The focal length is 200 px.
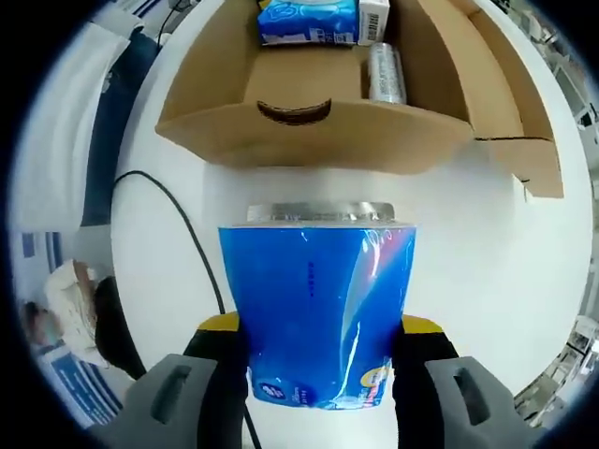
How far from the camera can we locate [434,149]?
0.083m

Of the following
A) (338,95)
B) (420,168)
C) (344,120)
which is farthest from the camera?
(338,95)

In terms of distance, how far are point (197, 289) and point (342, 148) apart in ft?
0.595

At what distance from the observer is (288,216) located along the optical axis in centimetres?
15.6

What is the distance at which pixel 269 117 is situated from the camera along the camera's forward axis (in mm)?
72

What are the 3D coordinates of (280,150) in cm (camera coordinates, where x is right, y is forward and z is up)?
(-1.9, 11.4, 4.7)

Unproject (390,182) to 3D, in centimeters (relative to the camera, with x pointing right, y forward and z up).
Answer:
(6.4, 14.8, 3.5)

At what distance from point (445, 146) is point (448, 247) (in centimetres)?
10.5

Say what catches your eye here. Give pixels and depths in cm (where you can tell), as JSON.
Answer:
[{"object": "shoe box", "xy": [309, 131], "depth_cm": 8.5}, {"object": "blue soft tissue pack", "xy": [318, 313], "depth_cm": 7.4}, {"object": "black cable", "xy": [192, 234]}, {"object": "white table", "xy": [487, 271]}]

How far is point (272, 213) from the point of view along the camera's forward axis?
0.515ft

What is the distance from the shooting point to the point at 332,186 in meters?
0.152

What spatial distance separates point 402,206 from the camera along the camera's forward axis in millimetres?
147

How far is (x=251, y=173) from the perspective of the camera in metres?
0.158

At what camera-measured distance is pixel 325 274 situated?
7.5cm

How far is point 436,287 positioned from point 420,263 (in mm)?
31

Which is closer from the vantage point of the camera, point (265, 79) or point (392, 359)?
point (392, 359)

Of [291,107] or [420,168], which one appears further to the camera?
[291,107]

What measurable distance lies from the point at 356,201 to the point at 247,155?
0.088m
